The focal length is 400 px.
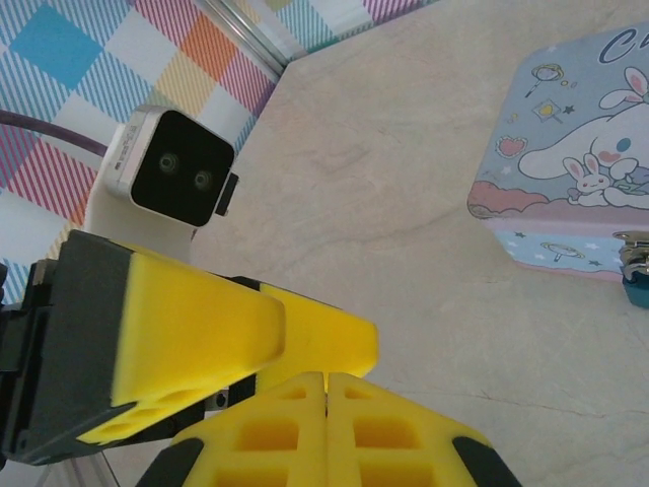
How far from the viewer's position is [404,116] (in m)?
0.45

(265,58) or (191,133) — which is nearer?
(191,133)

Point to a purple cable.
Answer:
(46,127)

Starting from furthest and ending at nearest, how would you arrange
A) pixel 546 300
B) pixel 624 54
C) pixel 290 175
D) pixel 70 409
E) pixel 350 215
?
1. pixel 290 175
2. pixel 350 215
3. pixel 546 300
4. pixel 624 54
5. pixel 70 409

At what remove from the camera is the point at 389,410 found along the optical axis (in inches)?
2.87

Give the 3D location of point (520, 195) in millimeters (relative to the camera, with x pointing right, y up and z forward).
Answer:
(111, 27, 219)

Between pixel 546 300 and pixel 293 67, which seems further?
pixel 293 67

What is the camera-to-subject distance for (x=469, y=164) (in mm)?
351

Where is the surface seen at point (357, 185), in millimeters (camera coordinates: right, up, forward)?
(42, 66, 443)

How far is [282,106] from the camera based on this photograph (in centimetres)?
68.3

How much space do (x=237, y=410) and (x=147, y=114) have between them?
0.13 metres

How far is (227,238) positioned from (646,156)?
494 mm

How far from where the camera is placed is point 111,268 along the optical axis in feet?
0.33

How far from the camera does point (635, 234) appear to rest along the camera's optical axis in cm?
17.9

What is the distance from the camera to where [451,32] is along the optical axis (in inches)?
18.18

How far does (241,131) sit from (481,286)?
628mm

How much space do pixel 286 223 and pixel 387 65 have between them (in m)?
0.25

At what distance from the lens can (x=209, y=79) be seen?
0.74 meters
